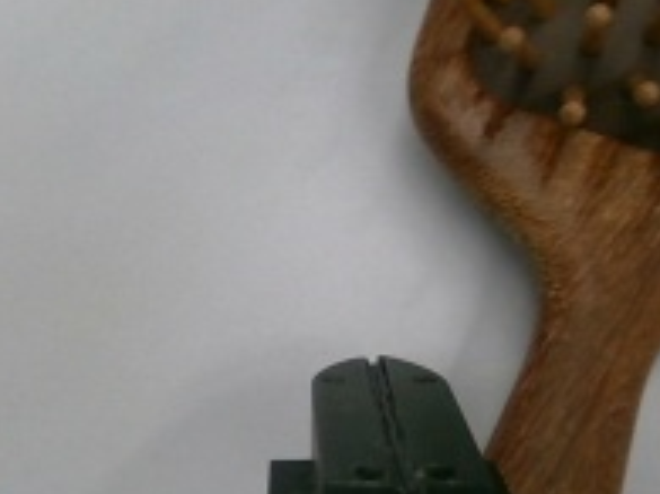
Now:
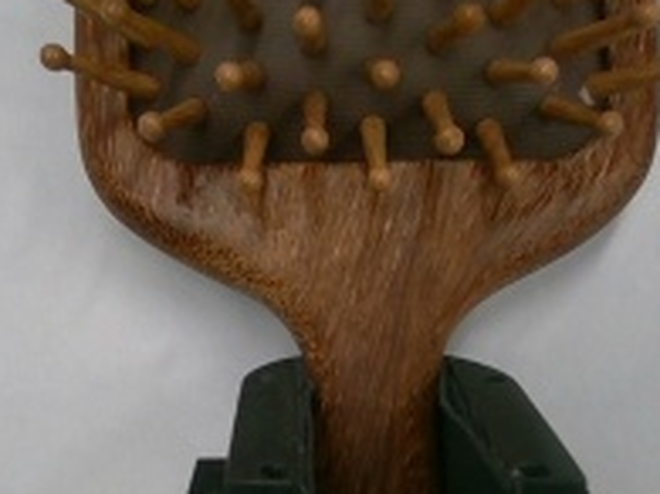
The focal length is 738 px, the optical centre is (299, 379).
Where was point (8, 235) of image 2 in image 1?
[353, 245]
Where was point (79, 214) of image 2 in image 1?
[422, 238]
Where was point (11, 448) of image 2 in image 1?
hidden
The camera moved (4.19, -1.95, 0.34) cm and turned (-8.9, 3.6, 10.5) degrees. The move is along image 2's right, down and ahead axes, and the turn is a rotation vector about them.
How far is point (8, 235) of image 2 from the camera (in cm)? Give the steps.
Match in image 1: (353, 245)
Lens distortion: small
With the camera's turn undone = (353, 245) rotated by (8.9, -3.6, -10.5) degrees = (271, 119)
Parallax in x = 271 - 8 = 263 px
Pixels from centre = 271 - 299 = -28 px
Depth = (focal length · move right - pixels from centre · move ahead) / parallax = (738 · 4.19 - (-28) · 0.34) / 263 = (3092.22 - (-9.52)) / 263 = 3101.74 / 263 = 11.8 cm
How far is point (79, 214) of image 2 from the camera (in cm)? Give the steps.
Match in image 1: (422, 238)
Lens distortion: small
With the camera's turn undone = (422, 238) rotated by (8.9, -3.6, -10.5) degrees = (340, 100)
Parallax in x = 340 - 79 = 261 px
Pixels from centre = 340 - 299 = 41 px
Depth = (focal length · move right - pixels from centre · move ahead) / parallax = (738 · 4.19 - 41 · 0.34) / 261 = (3092.22 - 13.94) / 261 = 3078.28 / 261 = 11.8 cm
